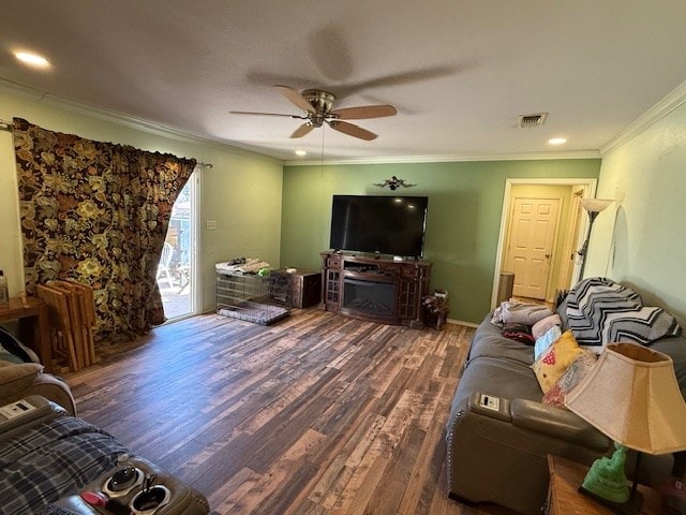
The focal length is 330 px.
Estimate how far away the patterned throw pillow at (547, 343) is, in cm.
237.3
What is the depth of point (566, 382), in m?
1.73
